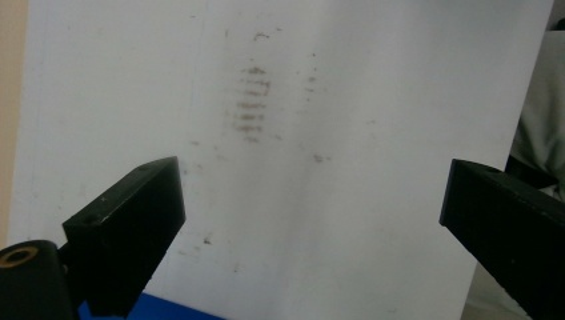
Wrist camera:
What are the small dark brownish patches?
Smudges or scuff marks

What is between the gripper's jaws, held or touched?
Nothing appears to be held

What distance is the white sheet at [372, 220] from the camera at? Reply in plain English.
Depth: 276 mm.

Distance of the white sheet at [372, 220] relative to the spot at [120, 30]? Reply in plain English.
It's about 322 mm.

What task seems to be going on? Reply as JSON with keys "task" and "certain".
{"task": "possibly wiping or cleaning a marked surface", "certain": false}

